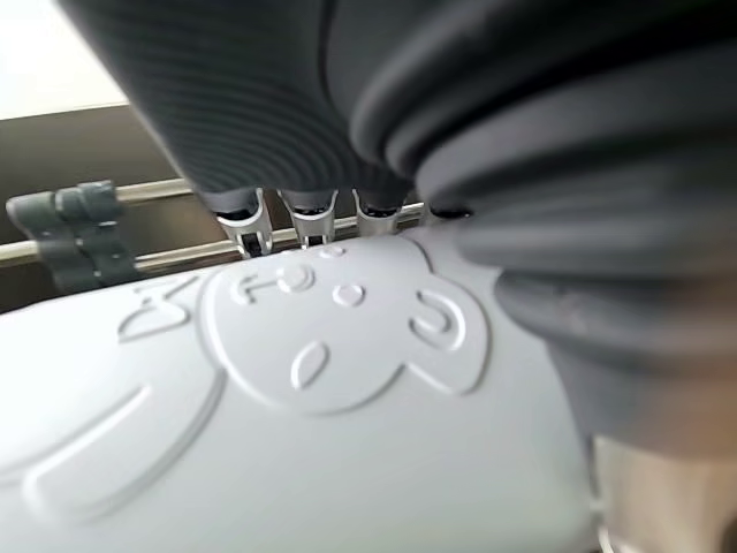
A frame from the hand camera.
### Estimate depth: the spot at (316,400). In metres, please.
The camera is 0.065 metres from the spot at (316,400).

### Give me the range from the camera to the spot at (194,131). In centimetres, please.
It's roughly 7.0 centimetres from the lens.

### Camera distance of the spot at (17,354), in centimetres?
Somewhere near 6.8 centimetres.

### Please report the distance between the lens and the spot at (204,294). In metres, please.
Its depth is about 0.080 metres.

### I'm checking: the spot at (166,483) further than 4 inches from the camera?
No.

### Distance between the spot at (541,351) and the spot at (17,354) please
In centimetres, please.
I get 10.2 centimetres.

